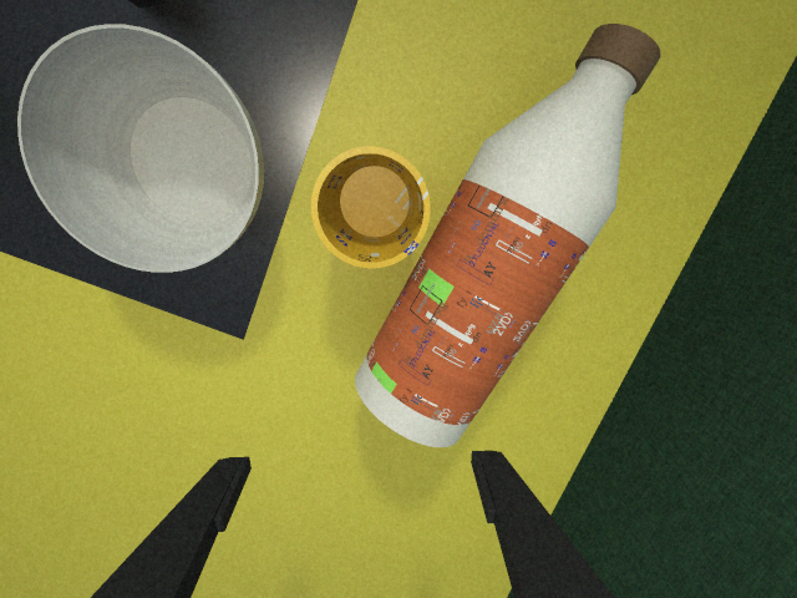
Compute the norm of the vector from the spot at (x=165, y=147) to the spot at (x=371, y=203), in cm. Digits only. 11
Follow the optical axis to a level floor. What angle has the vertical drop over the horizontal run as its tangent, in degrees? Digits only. 72
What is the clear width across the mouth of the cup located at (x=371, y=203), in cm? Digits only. 5
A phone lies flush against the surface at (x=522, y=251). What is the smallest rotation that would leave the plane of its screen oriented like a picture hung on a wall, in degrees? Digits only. 84
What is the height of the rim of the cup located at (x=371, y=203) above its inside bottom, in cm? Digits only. 5
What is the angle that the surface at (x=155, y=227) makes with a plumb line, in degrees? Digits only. 29
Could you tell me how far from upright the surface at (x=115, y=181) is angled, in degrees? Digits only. 30
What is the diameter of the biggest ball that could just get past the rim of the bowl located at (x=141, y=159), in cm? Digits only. 10
